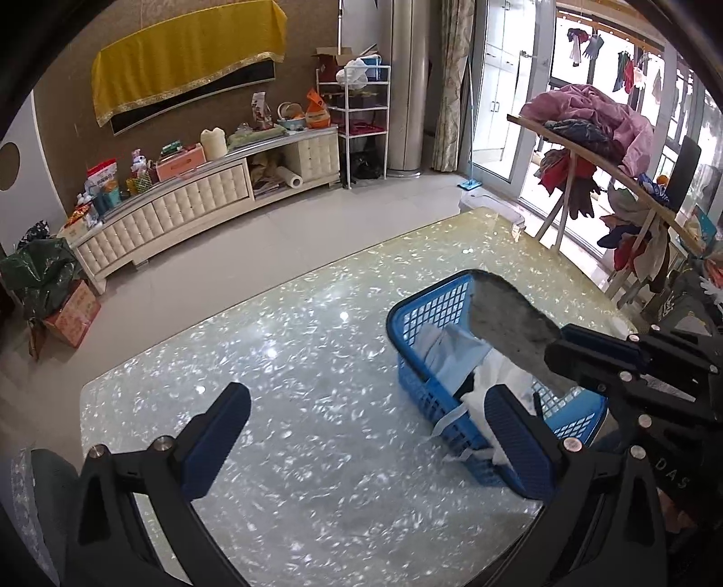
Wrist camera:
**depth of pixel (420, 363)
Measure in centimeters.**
26.2 cm.

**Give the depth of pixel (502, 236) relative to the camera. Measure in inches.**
25.2 in.

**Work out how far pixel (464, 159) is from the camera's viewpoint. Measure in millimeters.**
1865 mm.

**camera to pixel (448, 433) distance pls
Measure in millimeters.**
289 mm.

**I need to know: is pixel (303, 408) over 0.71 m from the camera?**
No.

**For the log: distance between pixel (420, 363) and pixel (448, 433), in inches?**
4.2 in.

